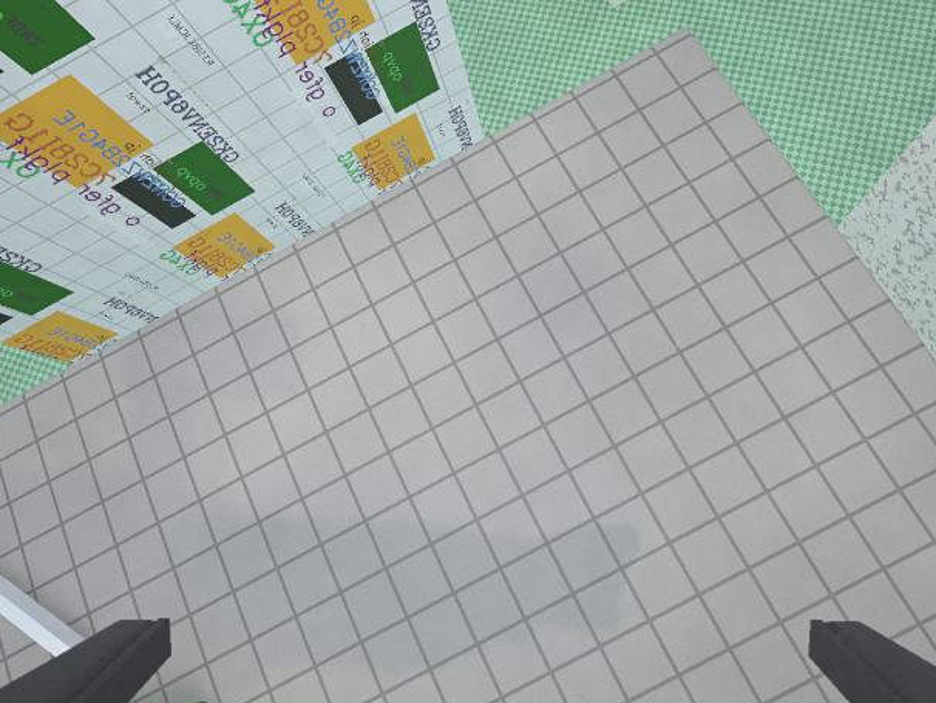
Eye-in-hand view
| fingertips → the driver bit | 6.1in |
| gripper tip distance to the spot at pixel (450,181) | 5.6in |
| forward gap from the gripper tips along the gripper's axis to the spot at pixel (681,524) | 2.5in |
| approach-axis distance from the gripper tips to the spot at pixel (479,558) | 2.7in |
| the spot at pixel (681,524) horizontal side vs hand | right |
